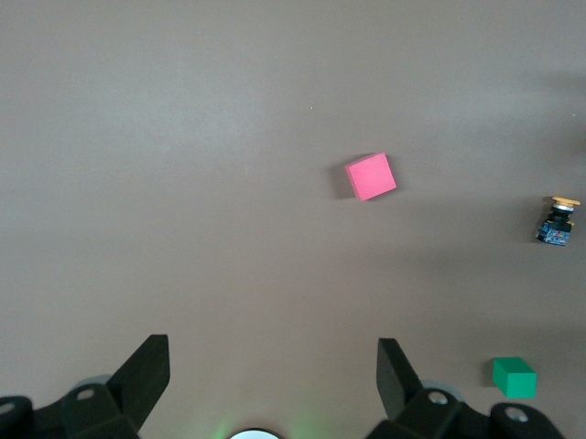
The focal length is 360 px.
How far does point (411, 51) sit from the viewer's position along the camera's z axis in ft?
1.866

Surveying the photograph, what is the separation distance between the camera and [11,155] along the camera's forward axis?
0.619 meters

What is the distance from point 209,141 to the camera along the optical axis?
605mm

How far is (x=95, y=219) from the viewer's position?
0.634 metres

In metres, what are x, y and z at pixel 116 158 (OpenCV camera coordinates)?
(-0.312, -0.113, 0.614)

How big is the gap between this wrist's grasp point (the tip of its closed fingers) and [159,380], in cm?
5.0

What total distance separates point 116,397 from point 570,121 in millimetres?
730

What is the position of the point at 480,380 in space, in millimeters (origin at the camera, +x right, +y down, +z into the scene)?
(350, 299, 668)

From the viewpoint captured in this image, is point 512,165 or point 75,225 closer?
point 512,165

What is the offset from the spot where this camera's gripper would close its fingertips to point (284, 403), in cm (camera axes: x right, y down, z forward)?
(-1.2, 29.0, 52.4)

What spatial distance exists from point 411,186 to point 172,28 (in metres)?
0.474

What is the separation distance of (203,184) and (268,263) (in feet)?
0.595

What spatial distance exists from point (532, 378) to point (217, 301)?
574 mm

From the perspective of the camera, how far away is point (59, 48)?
584 mm

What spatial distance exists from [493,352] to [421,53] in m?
0.550

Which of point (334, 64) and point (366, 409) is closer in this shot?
point (334, 64)

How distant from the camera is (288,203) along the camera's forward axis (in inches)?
24.39

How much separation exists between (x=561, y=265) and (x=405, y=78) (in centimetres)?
43.4

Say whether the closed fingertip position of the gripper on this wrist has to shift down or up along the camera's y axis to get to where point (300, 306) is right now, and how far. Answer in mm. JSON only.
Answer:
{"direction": "down", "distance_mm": 91}

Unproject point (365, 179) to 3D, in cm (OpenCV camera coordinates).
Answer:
(11.0, -6.9, 56.0)

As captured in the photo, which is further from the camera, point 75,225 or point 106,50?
point 75,225

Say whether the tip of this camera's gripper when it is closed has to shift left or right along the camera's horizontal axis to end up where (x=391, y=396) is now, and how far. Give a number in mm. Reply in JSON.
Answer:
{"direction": "right", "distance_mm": 45}

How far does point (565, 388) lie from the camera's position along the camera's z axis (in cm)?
66.7

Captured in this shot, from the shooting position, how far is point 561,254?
24.56 inches

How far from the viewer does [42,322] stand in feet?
2.209
